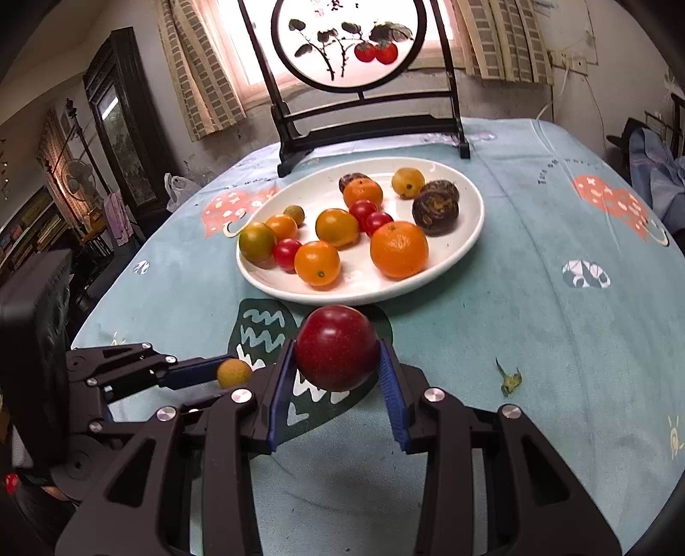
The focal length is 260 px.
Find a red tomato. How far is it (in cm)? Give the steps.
Pixel: (286, 248)
Edges: (281, 268), (290, 238)
Span in pixels = sqrt((290 - 281)^2 + (268 - 238)^2) = 31 px
Actual span ≈ 2.8 cm
Depth = focal length * actual span / span in pixels = 260 * 2.8 / 31 = 23.5 cm
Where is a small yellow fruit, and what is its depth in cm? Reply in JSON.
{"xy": [234, 371], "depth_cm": 15.7}
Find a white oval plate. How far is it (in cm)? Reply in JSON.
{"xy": [317, 193], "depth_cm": 35.0}
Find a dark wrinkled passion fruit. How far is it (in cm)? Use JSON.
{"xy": [433, 209], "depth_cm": 22.2}
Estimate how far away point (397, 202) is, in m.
0.293
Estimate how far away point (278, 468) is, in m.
0.131
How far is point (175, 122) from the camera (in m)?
1.140
